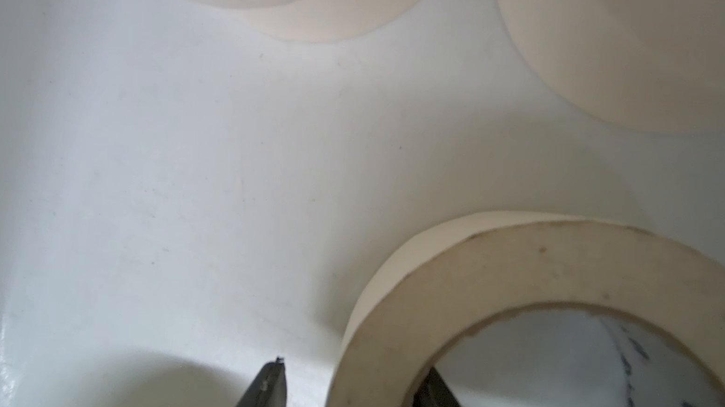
- In gripper-forward terms, how far away is the masking tape roll located at (339, 14) from the tips?
A) 46 millimeters
B) 88 millimeters
- A
- How far away from the fingertips is the art tape roll located at (705, 343)?
A) 87 millimeters
B) 173 millimeters
- A
- on the wrist cam picture how far up or down is the masking tape roll located at (339, 14) from where the fingers aim
A) up 93 millimeters
B) down 93 millimeters
- A
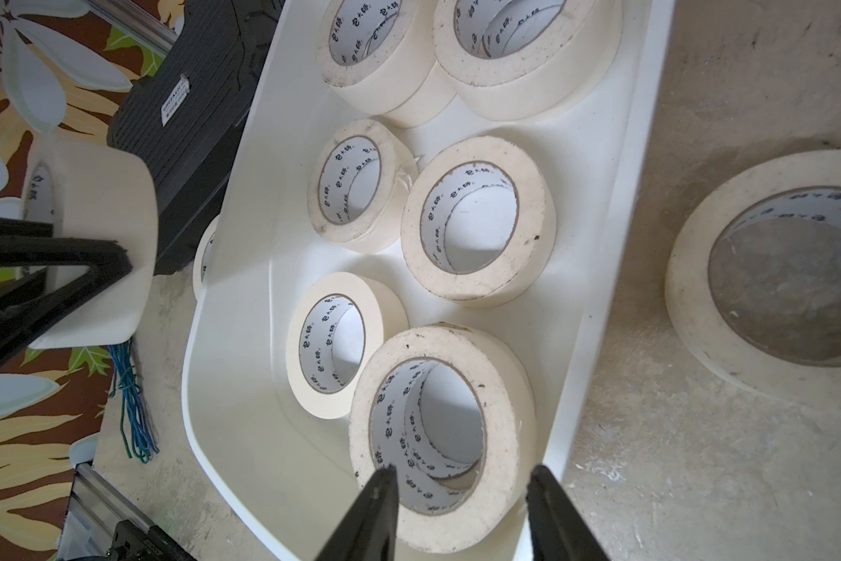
- In gripper-forward terms, how far away is the top roll located at (521, 54) from the tips?
A) 181 millimeters
B) 104 millimeters
C) 316 millimeters
- A
- How far away from the fingertips is the cream-beige masking tape roll located at (448, 518)?
A) 101 millimeters
B) 51 millimeters
- A
- on the wrist cam picture how far up or down is the art tape located at (759, 196) from where the fingers aim
A) up 54 millimeters
B) down 54 millimeters
- A
